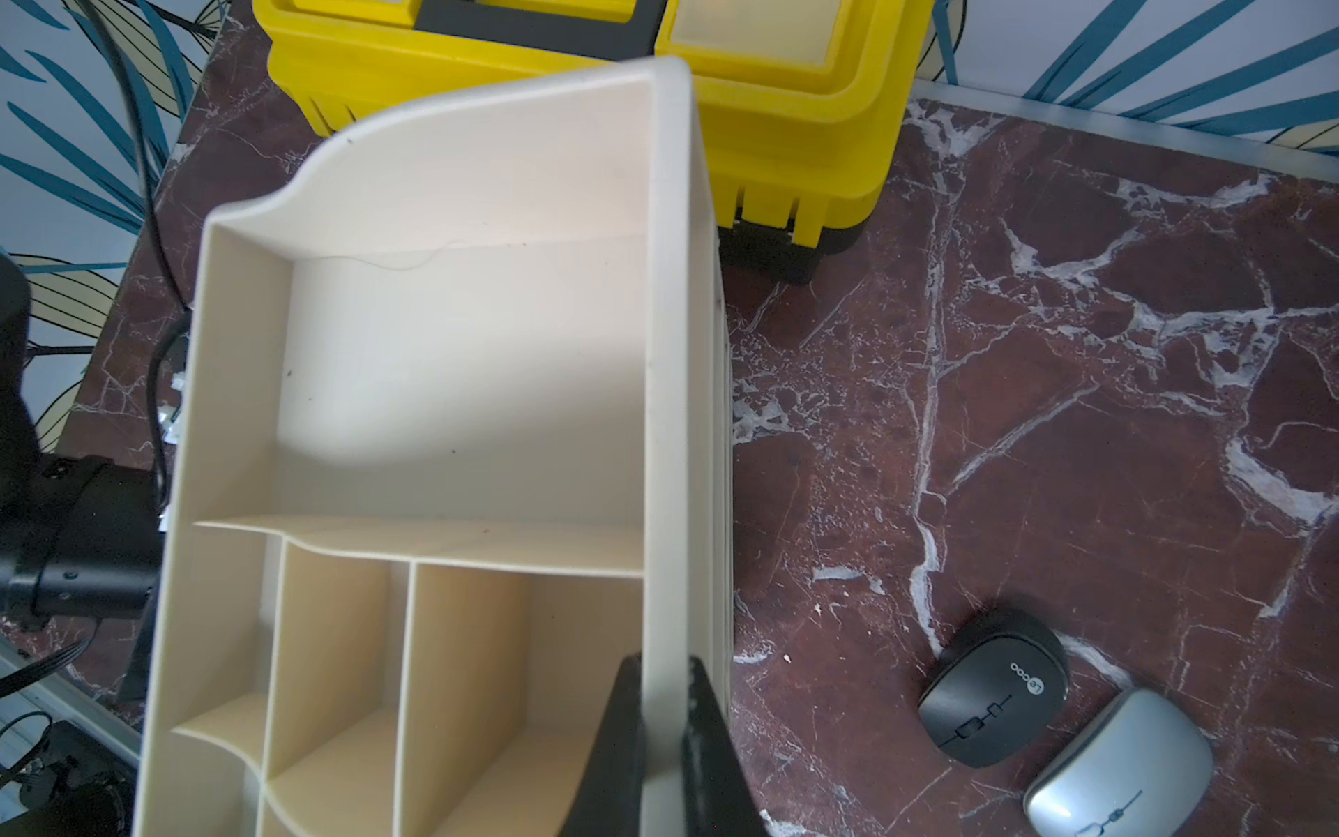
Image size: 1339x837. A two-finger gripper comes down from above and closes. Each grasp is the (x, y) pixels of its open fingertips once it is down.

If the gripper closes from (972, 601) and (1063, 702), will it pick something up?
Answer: Yes

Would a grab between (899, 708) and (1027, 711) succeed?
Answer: No

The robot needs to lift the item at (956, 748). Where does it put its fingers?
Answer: [[930, 637], [1037, 741]]

